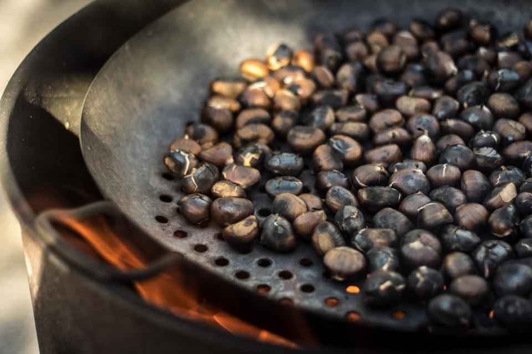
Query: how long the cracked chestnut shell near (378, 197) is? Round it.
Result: 3 cm
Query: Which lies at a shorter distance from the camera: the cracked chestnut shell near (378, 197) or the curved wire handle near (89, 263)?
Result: The curved wire handle
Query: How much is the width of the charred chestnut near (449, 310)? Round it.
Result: 3 cm
